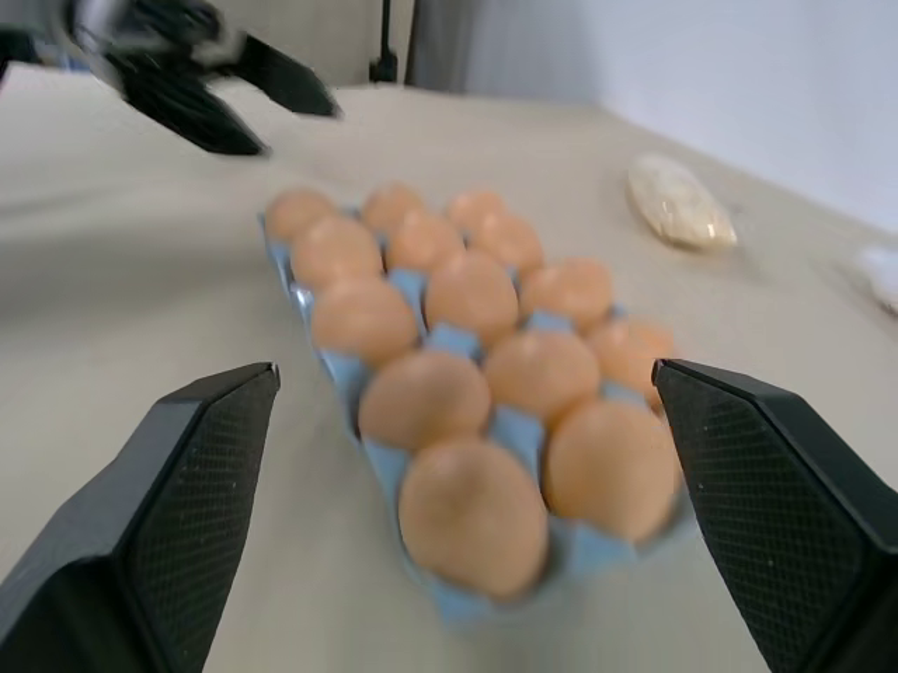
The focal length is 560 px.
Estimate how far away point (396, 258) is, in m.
0.268
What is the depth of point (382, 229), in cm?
29.5
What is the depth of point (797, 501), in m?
0.065
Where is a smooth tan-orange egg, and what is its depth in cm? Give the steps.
Position in the image: (428, 396)
Endpoints: (358, 419), (484, 380)
Size in pixels = √((484 - 358)² + (419 - 380)²) = 132 px
True size ≈ 4.5 cm
Distance = focal length × true size / size in pixels = 560 × 4.5 / 132 = 19.1 cm
